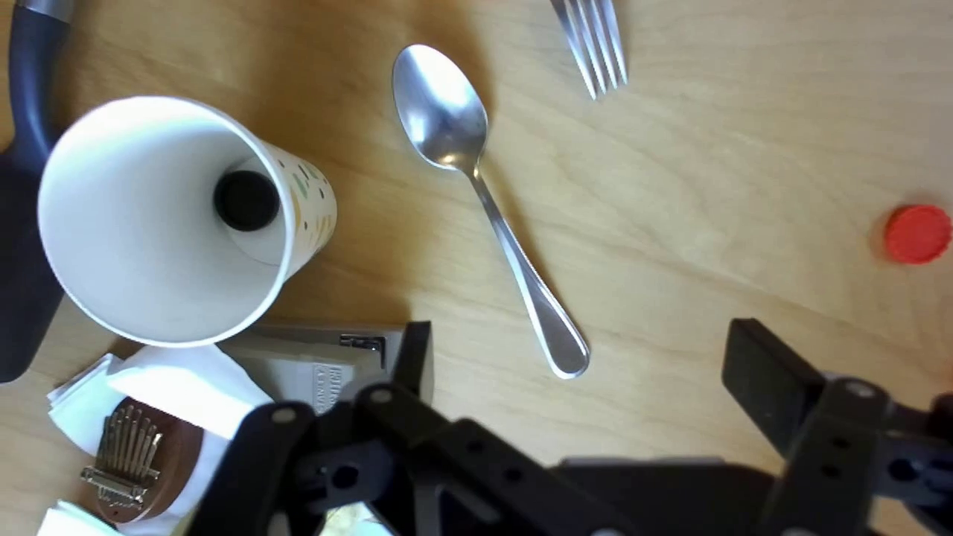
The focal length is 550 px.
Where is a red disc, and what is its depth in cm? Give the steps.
Location: (918, 234)
Edges: (919, 205), (919, 263)
Span in pixels = 263 − 205 = 58 px
True span ≈ 3.2 cm
Depth = focal length × true span / span in pixels = 550 × 3.2 / 58 = 30.3 cm
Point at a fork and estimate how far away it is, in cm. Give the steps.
Location: (592, 40)
Edges: (571, 50), (620, 31)
Span in pixels = √((620 − 571)² + (50 − 31)²) = 53 px
True span ≈ 2.7 cm
Depth = focal length × true span / span in pixels = 550 × 2.7 / 53 = 28.0 cm
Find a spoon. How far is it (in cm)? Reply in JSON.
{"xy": [525, 269], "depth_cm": 29.8}
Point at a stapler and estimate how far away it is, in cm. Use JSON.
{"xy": [301, 368], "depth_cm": 25.4}
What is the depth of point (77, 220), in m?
0.201
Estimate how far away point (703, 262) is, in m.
0.299
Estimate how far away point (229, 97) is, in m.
0.290
